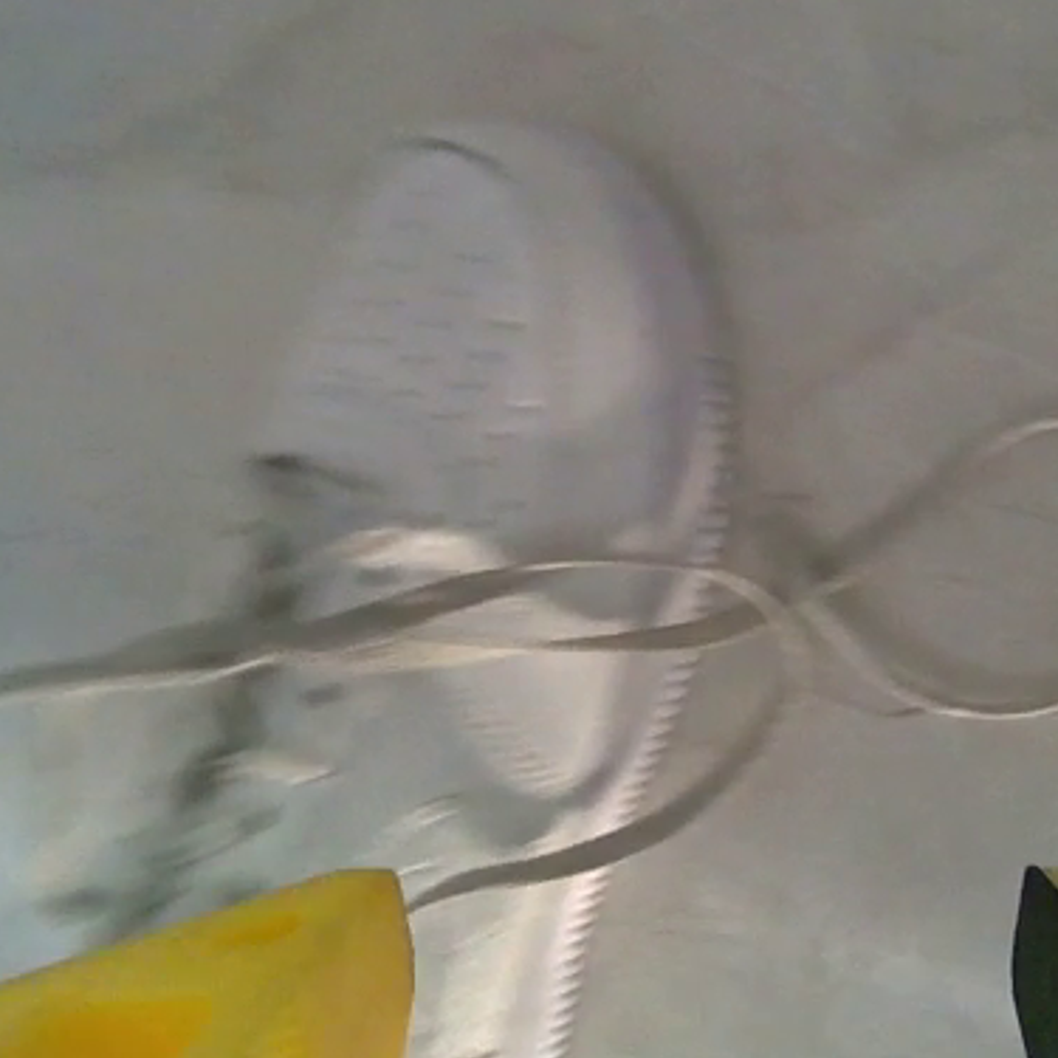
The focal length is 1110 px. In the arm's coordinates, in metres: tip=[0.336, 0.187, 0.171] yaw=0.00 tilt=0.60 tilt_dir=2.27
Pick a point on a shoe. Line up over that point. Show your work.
Shoe: at (514, 393)
Going straight down, the gripper lands at: (1005, 664)
Gap right in the image ≈ -0.089 m
Gap up in the image ≈ 0.057 m
Image right, in the arm's axes = (cos(yaw), sin(yaw)) = (cos(0.00), sin(0.00)) = (1.000, 0.000)
Image up, in the arm's axes = (-sin(yaw), cos(yaw)) = (0.000, 1.000)
Move = gap right × image right + gap up × image up = -0.089 × (1.000, 0.000) + 0.057 × (0.000, 1.000) = (-0.089, 0.057) m
New position = tip + move = (0.336, 0.187) + (-0.089, 0.057) = (0.247, 0.244) m
Length of the move = √((-0.089)² + 0.057²) = 0.106 m
Already lined up (within 0.02 m)? 0.106 ≥ 0.02, so no
